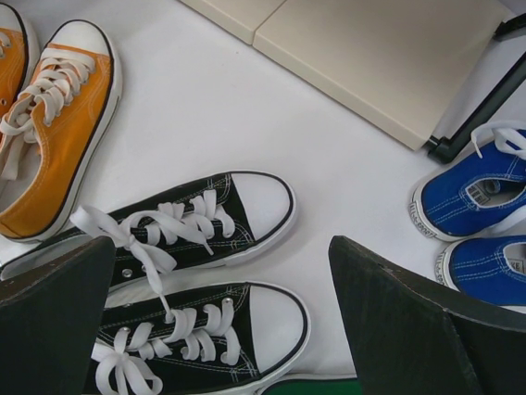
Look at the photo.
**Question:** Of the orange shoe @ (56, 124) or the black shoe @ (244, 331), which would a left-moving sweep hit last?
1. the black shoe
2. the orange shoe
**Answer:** 2

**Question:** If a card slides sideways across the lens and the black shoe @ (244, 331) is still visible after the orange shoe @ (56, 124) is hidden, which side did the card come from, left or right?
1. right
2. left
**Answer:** 2

